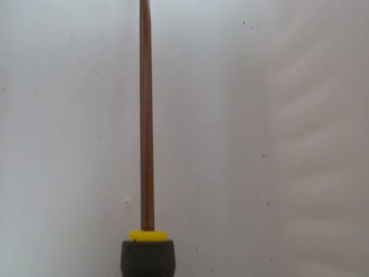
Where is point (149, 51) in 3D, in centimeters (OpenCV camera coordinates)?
(-1.6, -3.6, 13.4)

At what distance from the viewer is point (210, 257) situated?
0.418 ft

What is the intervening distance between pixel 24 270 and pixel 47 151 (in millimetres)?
47

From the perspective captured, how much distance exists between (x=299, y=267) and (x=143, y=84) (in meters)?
0.097

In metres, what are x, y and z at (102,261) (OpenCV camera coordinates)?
(-0.035, 0.048, 0.119)

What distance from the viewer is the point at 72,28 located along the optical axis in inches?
5.30

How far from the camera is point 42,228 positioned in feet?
0.380

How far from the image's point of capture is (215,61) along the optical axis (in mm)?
146

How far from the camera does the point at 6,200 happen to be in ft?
0.377

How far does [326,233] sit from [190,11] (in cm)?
10.8

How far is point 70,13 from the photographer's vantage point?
0.136m

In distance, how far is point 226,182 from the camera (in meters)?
0.136

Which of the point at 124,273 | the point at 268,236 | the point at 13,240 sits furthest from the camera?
the point at 268,236

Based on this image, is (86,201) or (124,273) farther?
(86,201)

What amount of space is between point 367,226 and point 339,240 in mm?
14

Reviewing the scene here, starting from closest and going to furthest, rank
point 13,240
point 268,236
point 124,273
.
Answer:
point 124,273 < point 13,240 < point 268,236

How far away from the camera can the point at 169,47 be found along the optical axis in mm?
144

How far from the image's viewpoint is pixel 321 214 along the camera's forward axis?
0.400 feet

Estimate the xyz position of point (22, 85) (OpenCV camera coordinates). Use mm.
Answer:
(-73, -22, 125)

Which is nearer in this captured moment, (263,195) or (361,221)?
(361,221)

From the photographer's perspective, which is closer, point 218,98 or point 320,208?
point 320,208

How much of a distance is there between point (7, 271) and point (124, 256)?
0.057m
